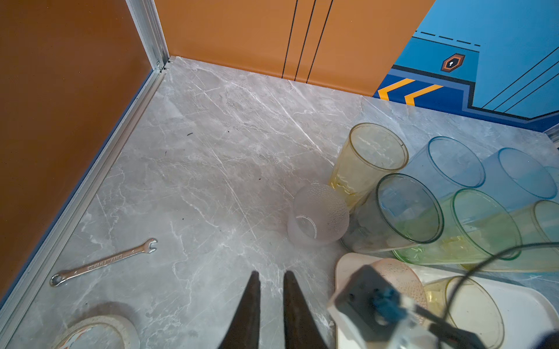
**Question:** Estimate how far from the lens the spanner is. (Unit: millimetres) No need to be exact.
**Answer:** 280

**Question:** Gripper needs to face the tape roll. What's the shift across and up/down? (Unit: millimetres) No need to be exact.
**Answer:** left: 208, down: 179

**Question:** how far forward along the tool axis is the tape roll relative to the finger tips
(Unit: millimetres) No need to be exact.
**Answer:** 69

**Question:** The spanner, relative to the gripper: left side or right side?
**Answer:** left

